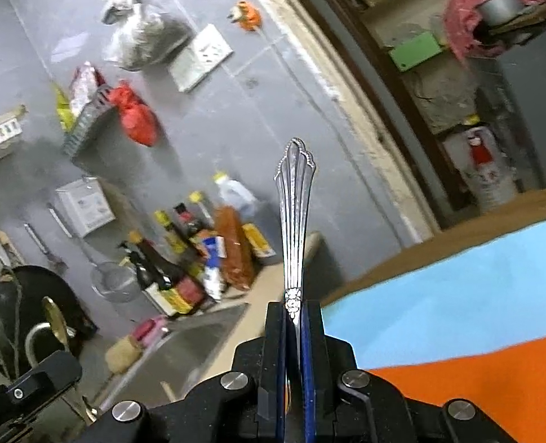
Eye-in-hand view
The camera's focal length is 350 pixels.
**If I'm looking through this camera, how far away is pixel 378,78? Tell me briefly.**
Looking through the camera, pixel 378,78 is about 66.3 in away.

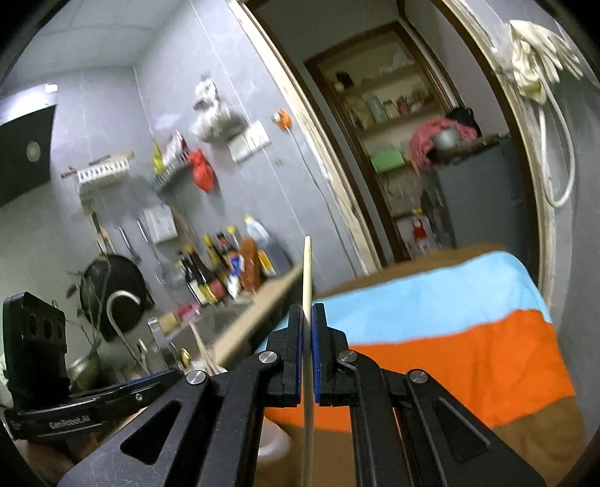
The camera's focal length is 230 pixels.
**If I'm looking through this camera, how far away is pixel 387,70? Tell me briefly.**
Looking through the camera, pixel 387,70 is about 54.7 in away.

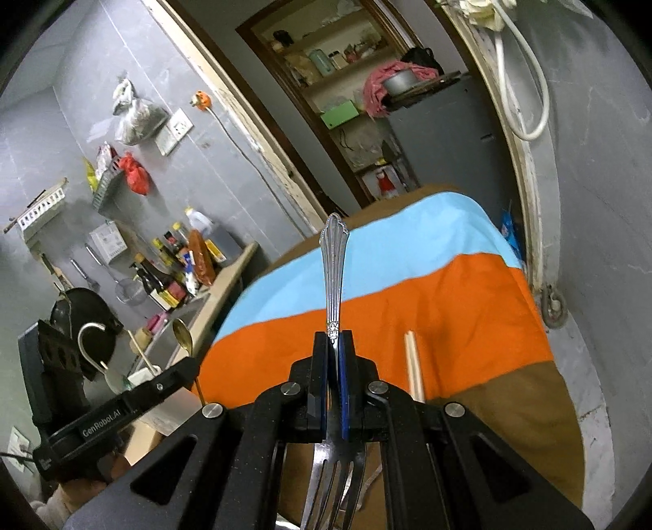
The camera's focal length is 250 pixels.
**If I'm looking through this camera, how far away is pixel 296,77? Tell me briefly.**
Looking through the camera, pixel 296,77 is about 56.2 in away.

